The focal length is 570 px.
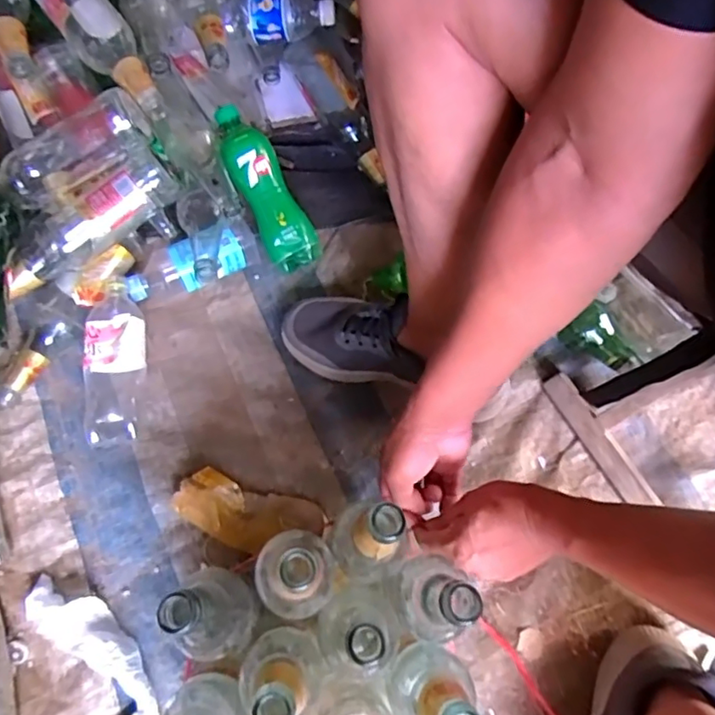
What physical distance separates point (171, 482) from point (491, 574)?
35.3cm

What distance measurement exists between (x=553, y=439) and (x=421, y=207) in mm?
379

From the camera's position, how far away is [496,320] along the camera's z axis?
409 millimetres

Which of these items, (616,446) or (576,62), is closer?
(576,62)

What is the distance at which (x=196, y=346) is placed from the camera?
0.710 metres

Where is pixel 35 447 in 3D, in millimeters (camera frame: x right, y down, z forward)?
(-371, 103, 645)

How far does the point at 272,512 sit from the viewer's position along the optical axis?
2.129ft

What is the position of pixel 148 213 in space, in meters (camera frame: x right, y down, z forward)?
(-0.251, -0.172, 0.654)

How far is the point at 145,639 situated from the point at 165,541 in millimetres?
93

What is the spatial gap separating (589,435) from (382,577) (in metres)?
0.332

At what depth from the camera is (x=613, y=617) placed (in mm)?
637

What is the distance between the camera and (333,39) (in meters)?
0.777

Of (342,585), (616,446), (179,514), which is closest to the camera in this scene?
(342,585)

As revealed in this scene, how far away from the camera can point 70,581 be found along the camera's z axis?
606mm

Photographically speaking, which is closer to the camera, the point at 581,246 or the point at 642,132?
the point at 642,132

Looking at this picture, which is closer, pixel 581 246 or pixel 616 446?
pixel 581 246

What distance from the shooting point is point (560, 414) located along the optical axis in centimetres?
71.8

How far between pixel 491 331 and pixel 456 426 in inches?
5.80

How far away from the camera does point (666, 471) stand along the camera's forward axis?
2.313 ft

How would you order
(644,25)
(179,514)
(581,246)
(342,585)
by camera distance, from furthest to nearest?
(179,514), (342,585), (581,246), (644,25)

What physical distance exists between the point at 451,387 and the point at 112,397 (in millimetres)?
424

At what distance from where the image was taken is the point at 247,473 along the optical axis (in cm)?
64.8

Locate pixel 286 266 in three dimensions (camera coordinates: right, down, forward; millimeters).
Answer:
(-90, -117, 709)
